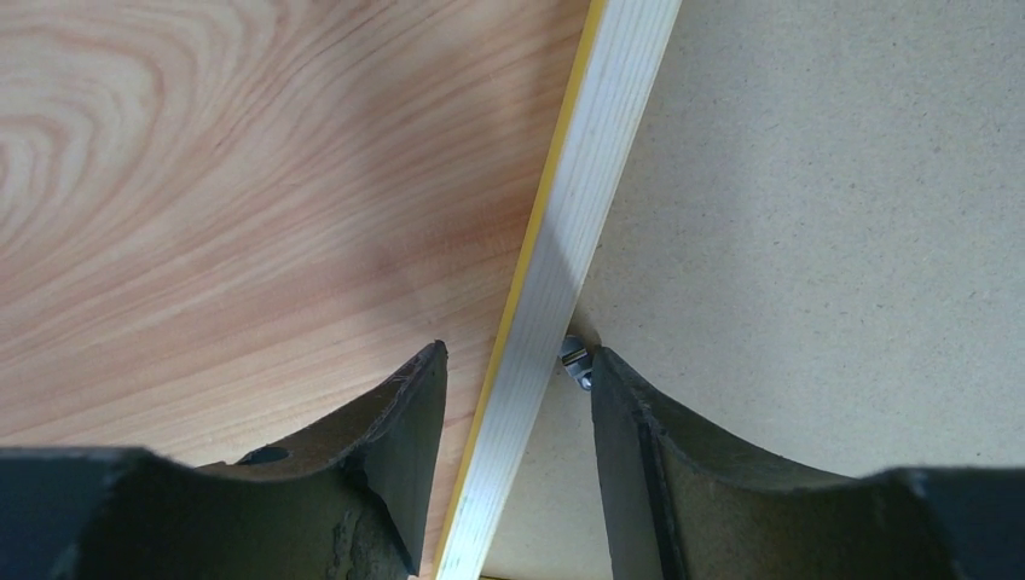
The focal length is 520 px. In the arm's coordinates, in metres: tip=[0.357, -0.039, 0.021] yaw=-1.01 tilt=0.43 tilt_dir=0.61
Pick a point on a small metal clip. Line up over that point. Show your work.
Small metal clip: pixel (573, 359)
Going straight down, the gripper lands at: (517, 356)
Error right in the picture ≈ 0.016 m
Error up in the picture ≈ -0.004 m
Picture right, in the arm's axes = (cos(yaw), sin(yaw)) = (cos(-1.01), sin(-1.01)) = (0.532, -0.847)
Picture up, in the arm's axes = (-sin(yaw), cos(yaw)) = (0.847, 0.532)
Move = error right × picture right + error up × picture up = 0.016 × (0.532, -0.847) + (-0.004) × (0.847, 0.532) = (0.005, -0.016) m
Target = tip + move = (0.357, -0.039) + (0.005, -0.016) = (0.362, -0.055) m
Length of the move = √(0.005² + (-0.016)²) = 0.017 m
Lined up before the move (within 0.02 m)? 0.017 < 0.02, so yes
